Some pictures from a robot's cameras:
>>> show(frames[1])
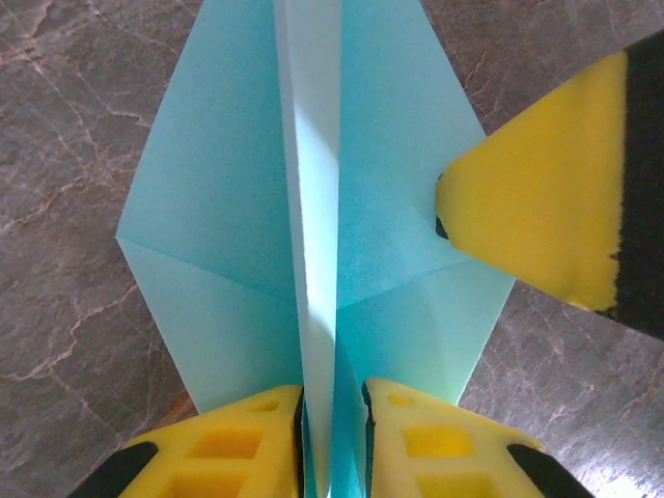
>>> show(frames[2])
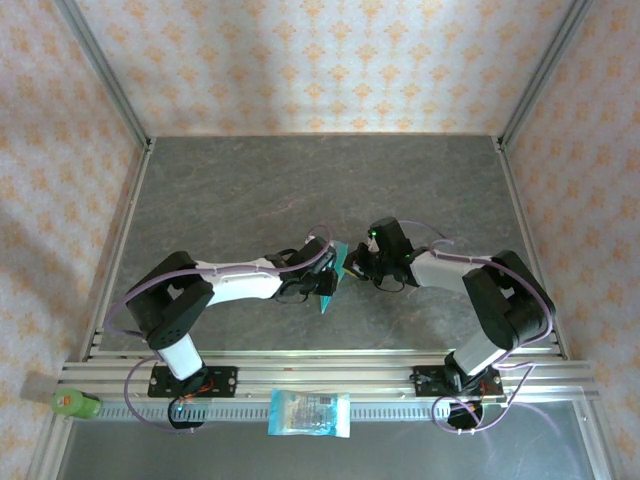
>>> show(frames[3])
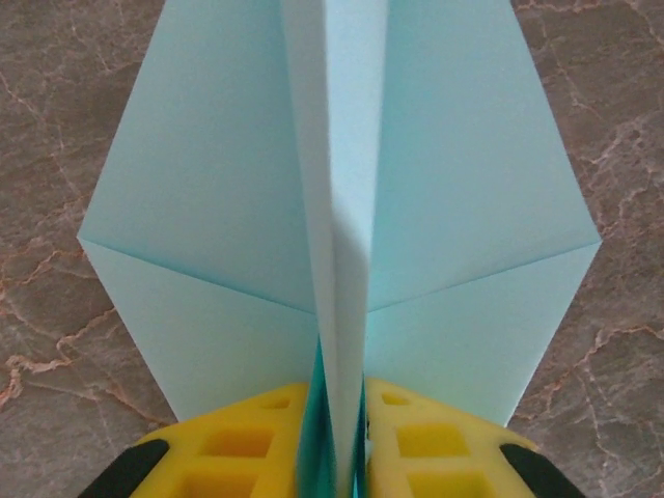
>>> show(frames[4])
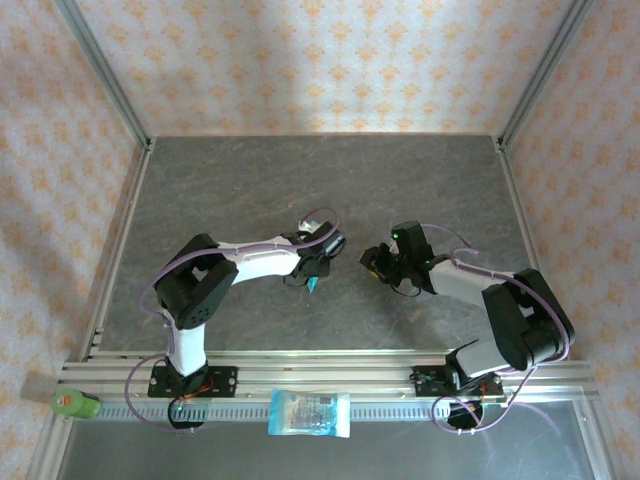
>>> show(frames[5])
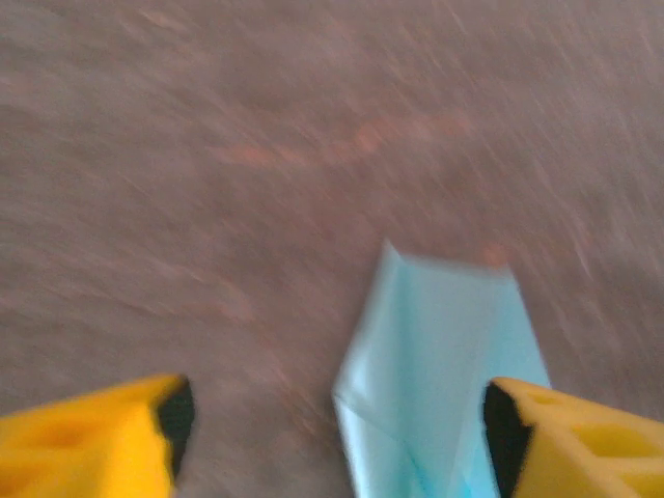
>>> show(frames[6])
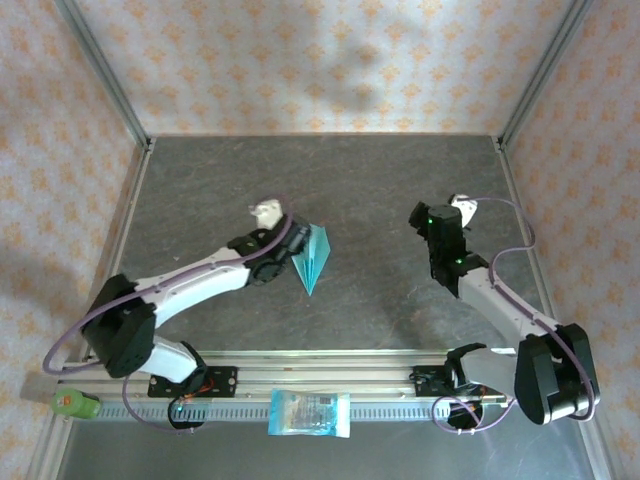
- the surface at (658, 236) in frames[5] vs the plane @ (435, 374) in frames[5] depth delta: 5.3 centimeters
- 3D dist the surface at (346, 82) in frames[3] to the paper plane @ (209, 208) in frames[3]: 4.1 centimeters
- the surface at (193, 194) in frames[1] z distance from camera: 9.6 centimeters
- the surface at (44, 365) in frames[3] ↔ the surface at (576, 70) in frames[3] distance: 14.1 centimeters
